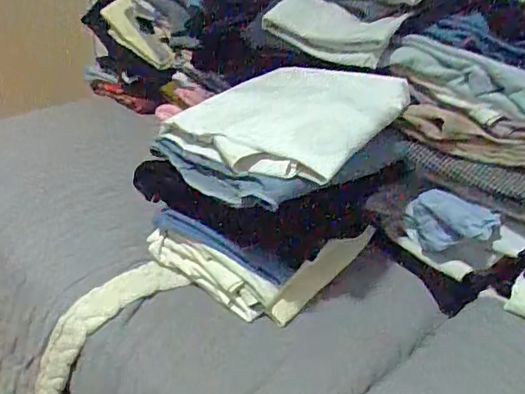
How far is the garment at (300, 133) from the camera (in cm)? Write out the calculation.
Endpoints: (161, 132), (408, 85)
True size ≈ 29.1 cm
Apparent size = √((408 − 161)² + (132 − 85)²) = 251 px
Focal length ≈ 530 px
Distance = focal length × true size ÷ apparent size = 530 × 29.1 ÷ 251 = 61.4 cm
